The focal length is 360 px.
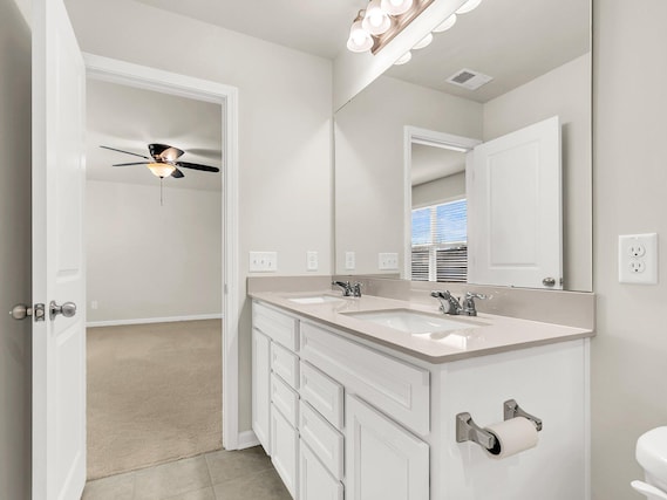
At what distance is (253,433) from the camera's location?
6.81 ft

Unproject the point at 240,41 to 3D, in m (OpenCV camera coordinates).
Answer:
(-0.53, -1.21, 2.12)

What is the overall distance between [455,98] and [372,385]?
1.15m

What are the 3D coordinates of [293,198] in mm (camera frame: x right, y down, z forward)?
(-243, -315, 2237)

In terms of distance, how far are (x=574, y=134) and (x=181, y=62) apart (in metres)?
1.90

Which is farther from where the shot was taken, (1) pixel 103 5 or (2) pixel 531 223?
(1) pixel 103 5

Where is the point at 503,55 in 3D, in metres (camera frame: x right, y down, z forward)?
(0.60, -0.69, 1.29)

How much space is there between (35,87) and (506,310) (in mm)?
1618

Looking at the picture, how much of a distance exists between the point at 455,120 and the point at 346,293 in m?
1.07

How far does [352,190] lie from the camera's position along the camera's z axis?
2.20 m

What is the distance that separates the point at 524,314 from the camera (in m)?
1.17

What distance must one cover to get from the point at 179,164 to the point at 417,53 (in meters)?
2.79

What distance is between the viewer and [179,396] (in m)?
2.81

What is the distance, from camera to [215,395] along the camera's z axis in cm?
283

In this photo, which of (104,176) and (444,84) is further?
(104,176)

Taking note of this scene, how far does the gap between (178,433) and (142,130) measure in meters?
2.89

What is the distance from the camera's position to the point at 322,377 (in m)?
1.22

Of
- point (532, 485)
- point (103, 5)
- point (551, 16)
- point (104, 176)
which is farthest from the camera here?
point (104, 176)

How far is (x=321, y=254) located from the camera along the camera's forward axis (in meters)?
2.31

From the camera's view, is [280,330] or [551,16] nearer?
[551,16]

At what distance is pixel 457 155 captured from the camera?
144 centimetres

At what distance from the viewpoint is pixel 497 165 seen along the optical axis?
129 cm

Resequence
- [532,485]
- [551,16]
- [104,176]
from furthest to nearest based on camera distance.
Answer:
[104,176]
[551,16]
[532,485]
